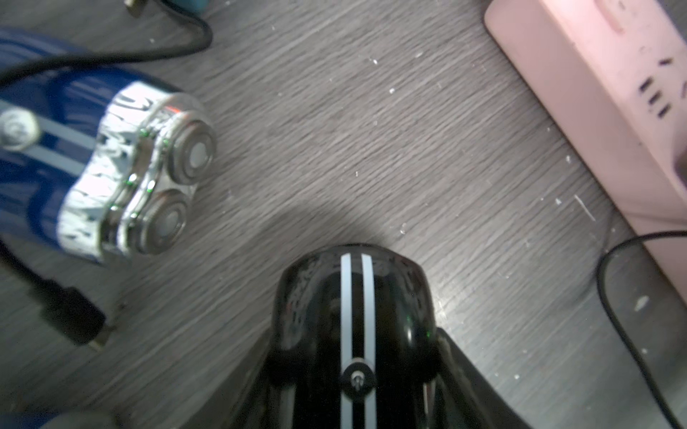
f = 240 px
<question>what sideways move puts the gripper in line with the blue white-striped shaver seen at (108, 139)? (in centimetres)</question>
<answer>left: 6 cm</answer>
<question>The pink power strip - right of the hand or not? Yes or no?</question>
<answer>yes</answer>
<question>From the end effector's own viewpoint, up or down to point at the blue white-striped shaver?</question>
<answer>up</answer>
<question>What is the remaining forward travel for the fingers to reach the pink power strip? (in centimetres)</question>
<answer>about 5 cm</answer>
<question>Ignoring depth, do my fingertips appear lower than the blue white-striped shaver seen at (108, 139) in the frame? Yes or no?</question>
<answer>yes</answer>
